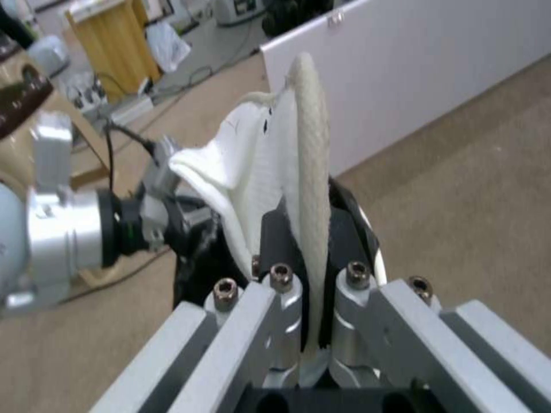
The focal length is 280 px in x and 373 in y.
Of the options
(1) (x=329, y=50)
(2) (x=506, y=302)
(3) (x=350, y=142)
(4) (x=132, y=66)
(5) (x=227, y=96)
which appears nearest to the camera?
(2) (x=506, y=302)

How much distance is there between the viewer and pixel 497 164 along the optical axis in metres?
0.871

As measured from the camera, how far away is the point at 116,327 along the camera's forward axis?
86.5 centimetres

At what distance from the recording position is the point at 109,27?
74.11 inches

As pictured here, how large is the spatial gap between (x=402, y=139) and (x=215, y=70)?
53.08 inches

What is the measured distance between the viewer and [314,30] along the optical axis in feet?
2.403

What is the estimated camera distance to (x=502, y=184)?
32.42 inches

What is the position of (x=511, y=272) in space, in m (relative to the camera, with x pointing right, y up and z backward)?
(0.575, -0.119, -0.674)

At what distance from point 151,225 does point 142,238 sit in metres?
0.018

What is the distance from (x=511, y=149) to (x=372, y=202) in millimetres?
461

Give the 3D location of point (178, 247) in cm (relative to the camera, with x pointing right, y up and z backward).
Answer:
(-12.1, -3.8, -34.7)

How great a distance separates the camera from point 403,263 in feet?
2.482

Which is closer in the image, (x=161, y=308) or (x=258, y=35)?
(x=161, y=308)

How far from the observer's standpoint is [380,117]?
934mm

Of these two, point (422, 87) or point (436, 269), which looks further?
point (422, 87)

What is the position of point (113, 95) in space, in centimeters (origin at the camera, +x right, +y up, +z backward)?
(-120.8, 62.5, -205.8)

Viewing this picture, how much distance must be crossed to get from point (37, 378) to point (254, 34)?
1961 mm

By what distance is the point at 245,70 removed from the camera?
1.784 metres

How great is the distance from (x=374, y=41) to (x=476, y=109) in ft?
1.722

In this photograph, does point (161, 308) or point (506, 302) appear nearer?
point (506, 302)

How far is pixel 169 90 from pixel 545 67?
6.472 ft

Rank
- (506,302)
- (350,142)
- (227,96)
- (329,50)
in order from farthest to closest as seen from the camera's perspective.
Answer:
1. (227,96)
2. (350,142)
3. (329,50)
4. (506,302)

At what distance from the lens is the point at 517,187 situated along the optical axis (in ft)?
2.638
